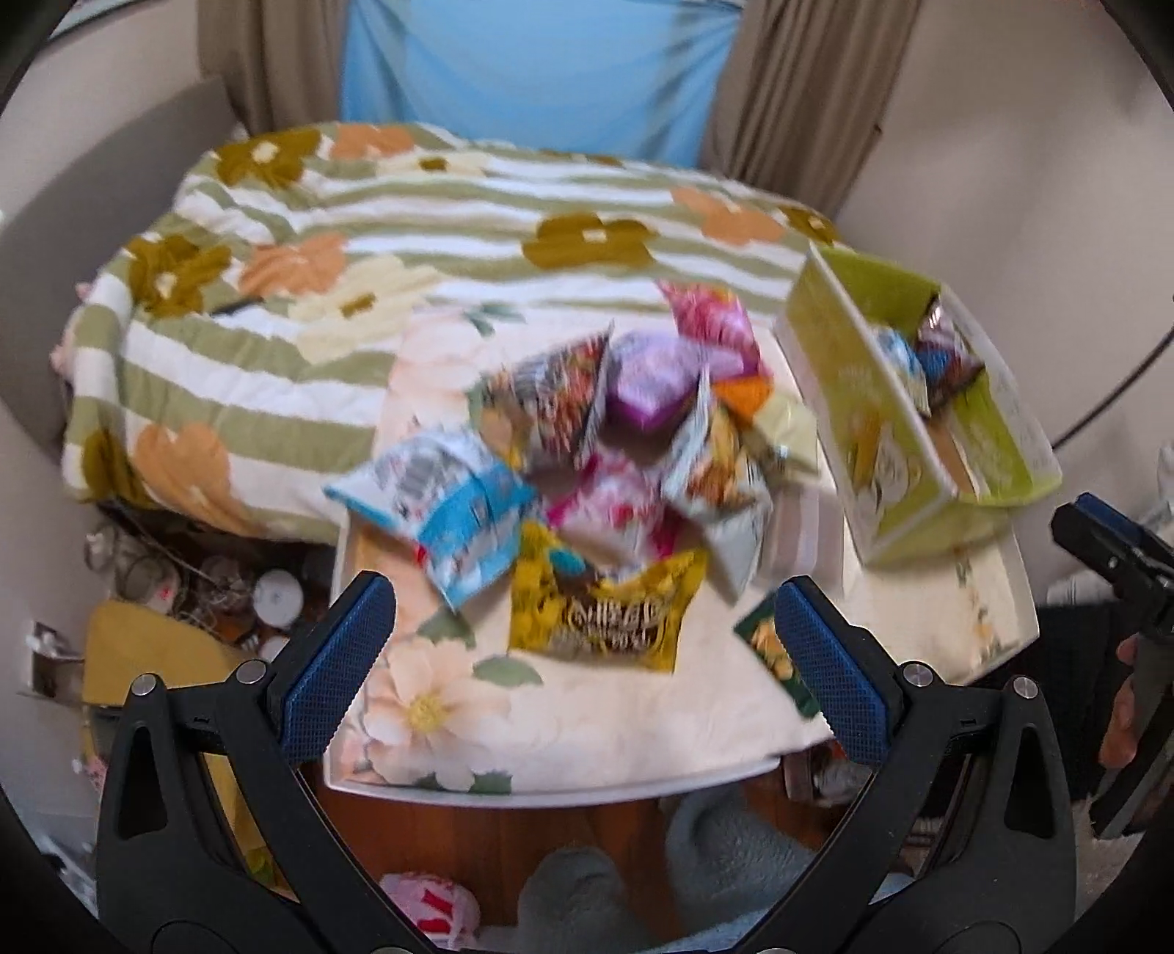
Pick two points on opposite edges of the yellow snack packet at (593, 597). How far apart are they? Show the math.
True size: about 10.4 cm
Opposite edges: (513, 584), (684, 612)
Apparent size = sqrt((684 - 513)^2 + (612 - 584)^2) = 173 px
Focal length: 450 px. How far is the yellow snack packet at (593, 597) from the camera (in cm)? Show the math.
Depth = focal length * true size / apparent size = 450 * 10.4 / 173 = 27.1 cm
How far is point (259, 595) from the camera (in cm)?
78.7
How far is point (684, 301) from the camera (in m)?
0.372
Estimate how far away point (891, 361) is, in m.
0.383
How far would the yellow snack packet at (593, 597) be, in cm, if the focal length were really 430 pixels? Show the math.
Depth = focal length * true size / apparent size = 430 * 10.4 / 173 = 25.8 cm
